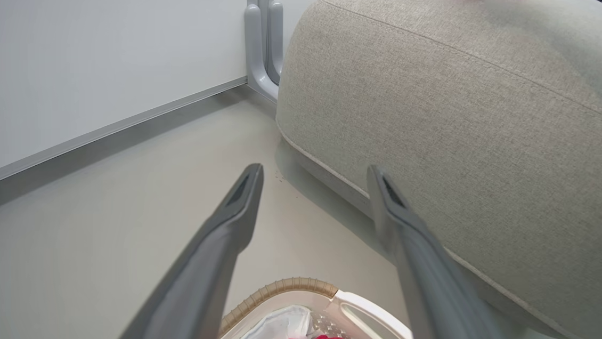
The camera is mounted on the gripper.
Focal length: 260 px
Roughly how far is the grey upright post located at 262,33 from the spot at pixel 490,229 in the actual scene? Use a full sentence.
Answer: Taking depth into account, the grey upright post located at 262,33 and the spot at pixel 490,229 are 61.0 centimetres apart.
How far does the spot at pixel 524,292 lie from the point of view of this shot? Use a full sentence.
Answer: The photo places the spot at pixel 524,292 at a depth of 27.9 centimetres.
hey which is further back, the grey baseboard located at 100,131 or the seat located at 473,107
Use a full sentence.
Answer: Between the grey baseboard located at 100,131 and the seat located at 473,107, the one lying at greater depth is the grey baseboard.
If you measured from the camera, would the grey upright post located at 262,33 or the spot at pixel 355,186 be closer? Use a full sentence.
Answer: Between the grey upright post located at 262,33 and the spot at pixel 355,186, the lens is nearest to the spot at pixel 355,186.
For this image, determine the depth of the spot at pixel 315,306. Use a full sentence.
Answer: The distance between the lens and the spot at pixel 315,306 is 27.4 centimetres.
